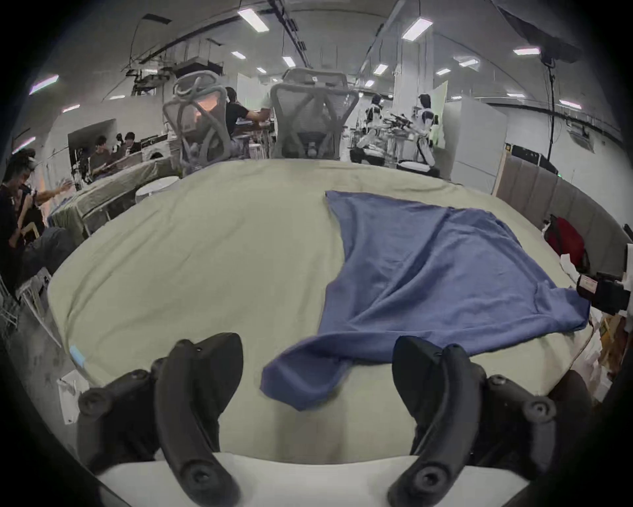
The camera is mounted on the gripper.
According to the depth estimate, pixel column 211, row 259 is 9.8 in from the camera.
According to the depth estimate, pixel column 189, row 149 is 38.1 in from the camera.
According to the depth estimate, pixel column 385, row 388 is 4.9 in from the camera.
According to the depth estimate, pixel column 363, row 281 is 8.2 in from the camera.
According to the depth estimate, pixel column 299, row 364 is 5.1 in from the camera.
